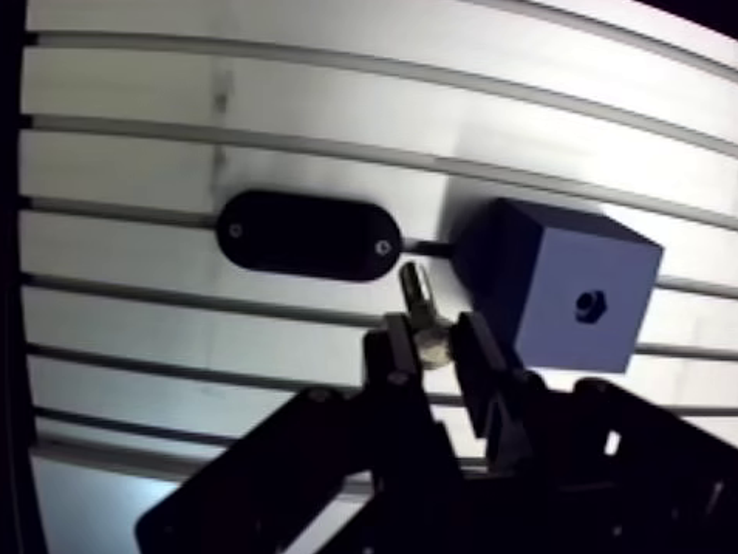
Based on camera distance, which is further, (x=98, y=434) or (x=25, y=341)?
(x=98, y=434)

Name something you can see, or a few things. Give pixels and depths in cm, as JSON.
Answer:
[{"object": "blue cube", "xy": [563, 283], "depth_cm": 28.6}, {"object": "black oval holder", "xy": [308, 235], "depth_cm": 32.5}]

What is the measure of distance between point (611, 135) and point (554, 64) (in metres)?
0.057

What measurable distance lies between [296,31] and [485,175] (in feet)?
0.447

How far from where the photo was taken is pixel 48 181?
309mm

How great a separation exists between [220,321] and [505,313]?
166mm

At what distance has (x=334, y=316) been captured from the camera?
0.361m

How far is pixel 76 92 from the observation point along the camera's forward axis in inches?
11.58

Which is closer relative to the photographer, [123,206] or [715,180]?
[123,206]

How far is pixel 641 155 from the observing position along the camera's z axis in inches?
13.40

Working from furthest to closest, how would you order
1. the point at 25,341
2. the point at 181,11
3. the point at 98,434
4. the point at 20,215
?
the point at 98,434 → the point at 25,341 → the point at 20,215 → the point at 181,11

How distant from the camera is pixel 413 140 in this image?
1.064 feet

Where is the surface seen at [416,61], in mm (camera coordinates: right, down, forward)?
(27, -118, 310)

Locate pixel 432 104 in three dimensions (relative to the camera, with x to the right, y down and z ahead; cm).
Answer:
(3.6, -9.5, 31.9)

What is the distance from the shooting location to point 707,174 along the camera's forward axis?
348 millimetres

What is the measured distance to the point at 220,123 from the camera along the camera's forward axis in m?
0.310

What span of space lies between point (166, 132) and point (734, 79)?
37.1 cm

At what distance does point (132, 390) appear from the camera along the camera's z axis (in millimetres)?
360
